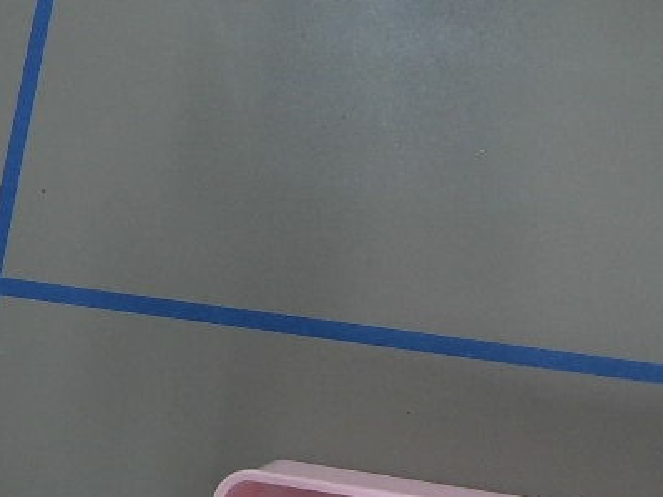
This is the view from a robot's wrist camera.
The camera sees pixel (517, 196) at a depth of 43.1 centimeters.
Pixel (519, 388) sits 41.8 centimeters from the camera.
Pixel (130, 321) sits 42.7 centimeters from the camera.
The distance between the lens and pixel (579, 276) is 42.5 centimeters.
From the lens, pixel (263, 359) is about 42.2 centimeters away.
